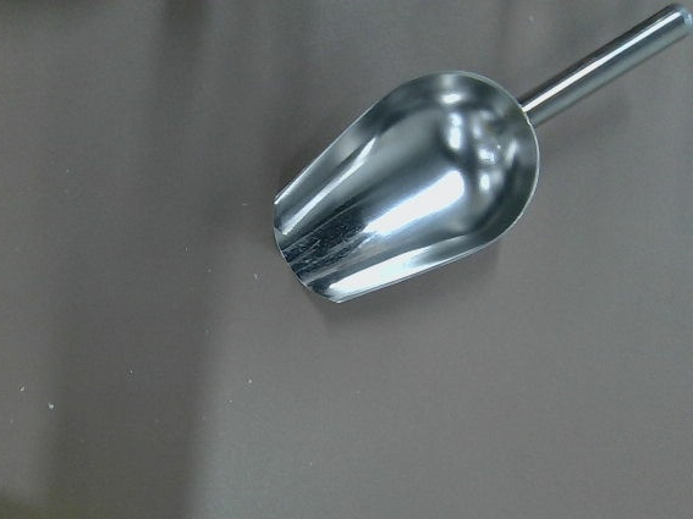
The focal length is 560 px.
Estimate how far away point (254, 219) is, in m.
0.336
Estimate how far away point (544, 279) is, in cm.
34.0
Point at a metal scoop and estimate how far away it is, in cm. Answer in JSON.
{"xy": [430, 176], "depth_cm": 31.4}
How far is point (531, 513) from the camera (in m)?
0.343
